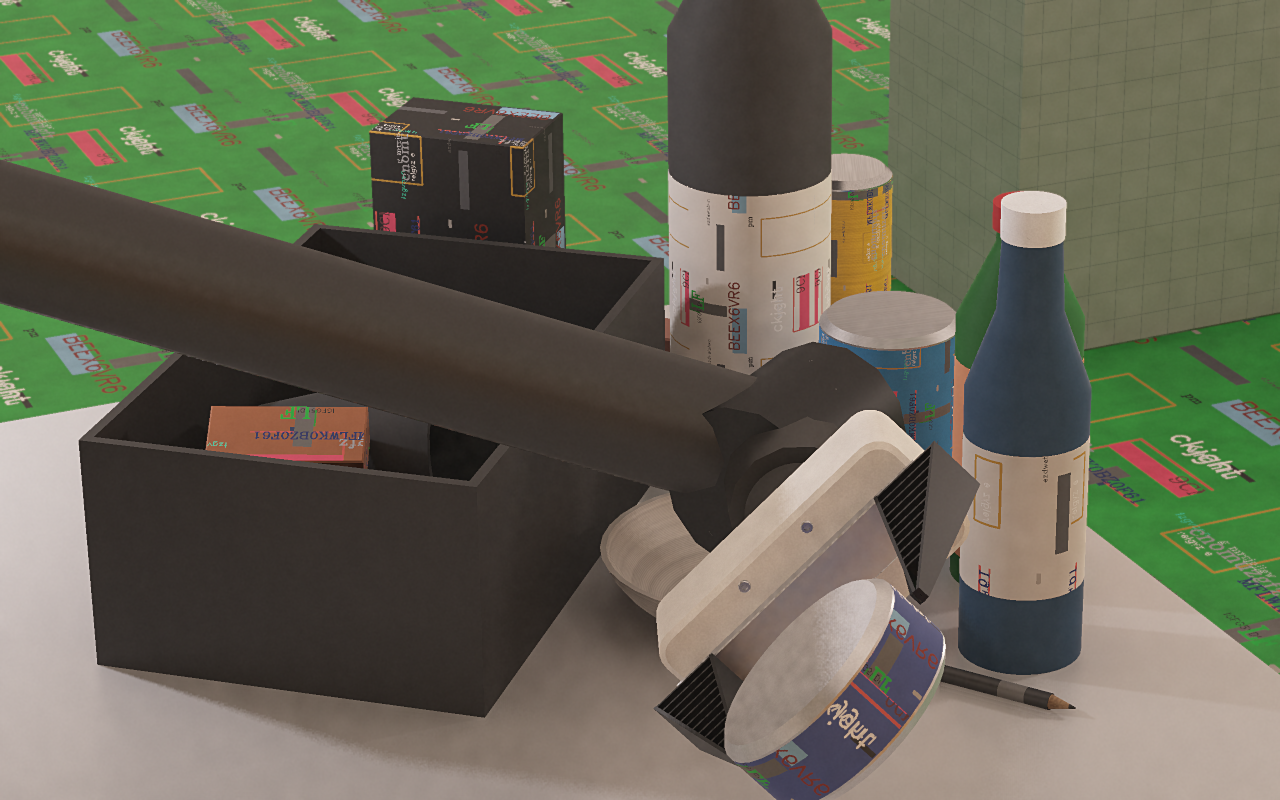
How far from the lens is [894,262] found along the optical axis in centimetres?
417.7

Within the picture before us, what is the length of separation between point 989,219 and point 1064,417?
7.550 ft

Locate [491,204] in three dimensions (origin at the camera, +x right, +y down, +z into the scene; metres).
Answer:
(-0.082, -0.107, 1.945)

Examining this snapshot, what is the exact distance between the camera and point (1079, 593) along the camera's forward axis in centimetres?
170.1

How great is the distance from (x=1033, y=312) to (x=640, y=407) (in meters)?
0.248

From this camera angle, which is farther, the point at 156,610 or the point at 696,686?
the point at 156,610

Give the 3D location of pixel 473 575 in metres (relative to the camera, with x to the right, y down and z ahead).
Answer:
(-0.077, 0.081, 1.640)

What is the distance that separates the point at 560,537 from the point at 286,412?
15.2 centimetres

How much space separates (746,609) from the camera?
1.370 m

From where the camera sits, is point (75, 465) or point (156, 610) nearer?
point (156, 610)

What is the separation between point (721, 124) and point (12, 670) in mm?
464

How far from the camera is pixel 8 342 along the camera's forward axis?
404.6cm

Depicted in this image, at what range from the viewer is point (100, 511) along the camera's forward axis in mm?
1688

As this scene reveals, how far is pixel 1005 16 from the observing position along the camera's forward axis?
3.819 m

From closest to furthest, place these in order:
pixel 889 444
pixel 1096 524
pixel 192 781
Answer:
pixel 889 444, pixel 192 781, pixel 1096 524

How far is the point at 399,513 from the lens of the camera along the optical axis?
5.377 ft

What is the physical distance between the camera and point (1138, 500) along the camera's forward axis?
11.862 ft
